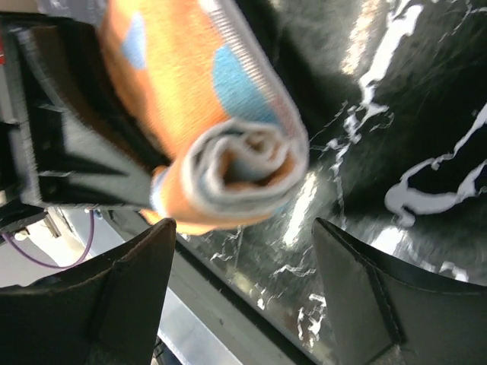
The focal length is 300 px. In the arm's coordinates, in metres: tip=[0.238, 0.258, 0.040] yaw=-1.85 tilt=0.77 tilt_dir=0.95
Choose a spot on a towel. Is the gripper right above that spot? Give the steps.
Towel: pixel (192, 72)
Where the gripper would land: (242, 224)
Gap right in the image ≈ -0.042 m
Gap up in the image ≈ 0.064 m
Image right, in the arm's axes = (cos(yaw), sin(yaw)) = (cos(-1.85), sin(-1.85)) = (-0.276, -0.961)
Image up, in the arm's axes = (-sin(yaw), cos(yaw)) = (0.961, -0.276)
Move = gap right × image right + gap up × image up = -0.042 × (-0.276, -0.961) + 0.064 × (0.961, -0.276) = (0.073, 0.023) m
New position = tip + move = (0.238, 0.258) + (0.073, 0.023) = (0.311, 0.281) m
Distance to move = √(0.073² + 0.023²) = 0.077 m
Lined up (within 0.02 m)? 0.077 ≥ 0.02, so no
